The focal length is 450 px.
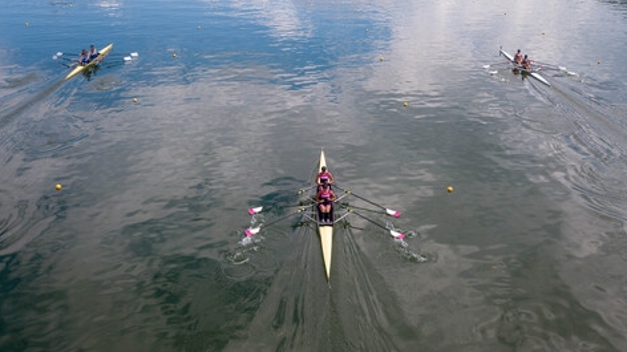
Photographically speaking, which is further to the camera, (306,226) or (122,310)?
(306,226)

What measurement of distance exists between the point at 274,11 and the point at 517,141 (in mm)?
48542

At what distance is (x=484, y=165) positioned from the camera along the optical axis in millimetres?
29175

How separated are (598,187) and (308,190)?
16.7 metres

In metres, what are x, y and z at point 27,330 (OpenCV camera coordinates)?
(-10.78, 5.80, 17.27)

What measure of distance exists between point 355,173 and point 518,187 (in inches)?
381

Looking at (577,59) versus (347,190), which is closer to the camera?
(347,190)

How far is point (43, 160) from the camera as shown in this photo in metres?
28.4

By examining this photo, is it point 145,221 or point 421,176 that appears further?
point 421,176

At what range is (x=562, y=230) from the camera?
23.0 m

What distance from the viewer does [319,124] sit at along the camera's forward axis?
3452 centimetres

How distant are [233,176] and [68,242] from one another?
9.54 m

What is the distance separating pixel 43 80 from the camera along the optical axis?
40.3 m

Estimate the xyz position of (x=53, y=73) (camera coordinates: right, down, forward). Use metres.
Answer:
(-24.15, -9.53, 42.12)

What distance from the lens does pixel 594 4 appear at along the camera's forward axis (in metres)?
75.6

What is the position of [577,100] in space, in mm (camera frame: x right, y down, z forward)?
(22137, -6361, 37773)

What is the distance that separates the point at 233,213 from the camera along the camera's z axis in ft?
79.4

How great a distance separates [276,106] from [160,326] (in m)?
23.1

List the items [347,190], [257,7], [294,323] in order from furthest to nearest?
[257,7] → [347,190] → [294,323]

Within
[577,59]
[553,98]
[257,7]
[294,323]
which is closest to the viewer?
[294,323]

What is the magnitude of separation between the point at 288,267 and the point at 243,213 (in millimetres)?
5547

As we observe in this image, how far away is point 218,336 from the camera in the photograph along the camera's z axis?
1702 cm

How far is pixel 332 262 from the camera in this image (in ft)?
65.8
